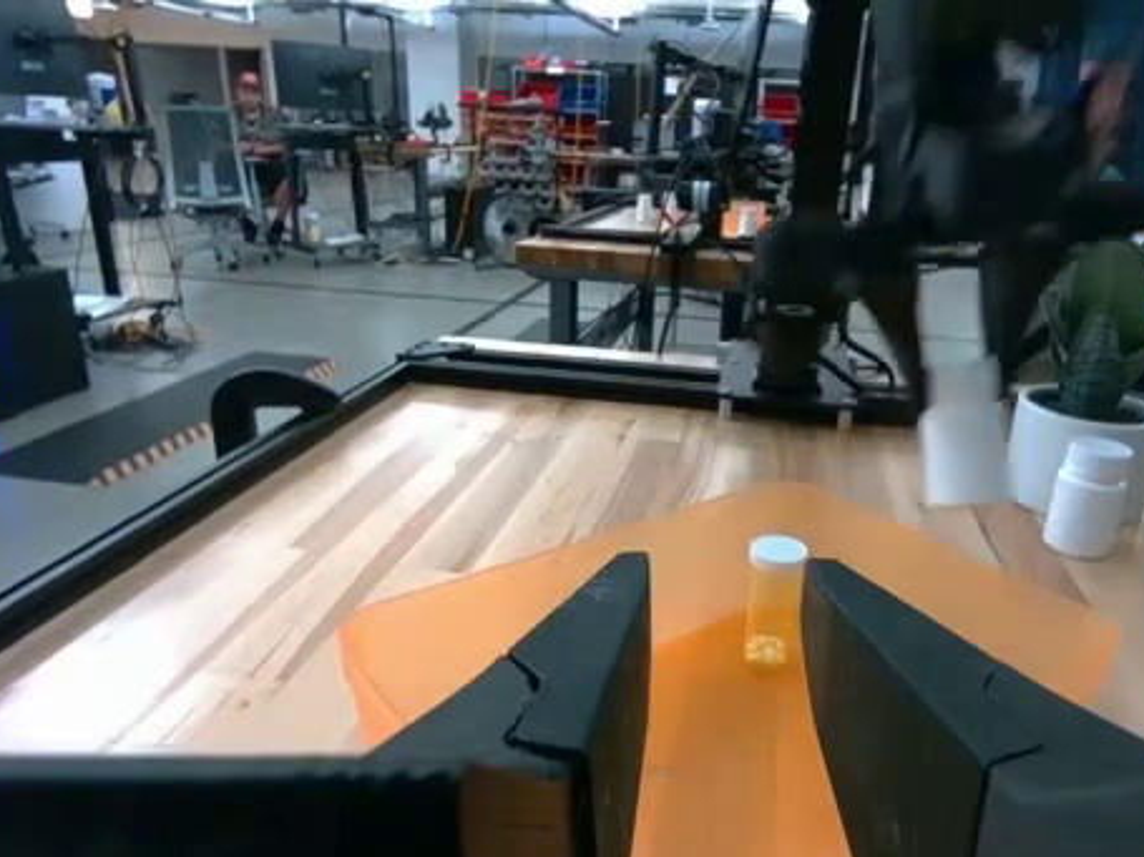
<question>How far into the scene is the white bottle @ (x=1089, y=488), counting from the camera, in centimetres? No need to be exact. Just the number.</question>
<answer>51</answer>
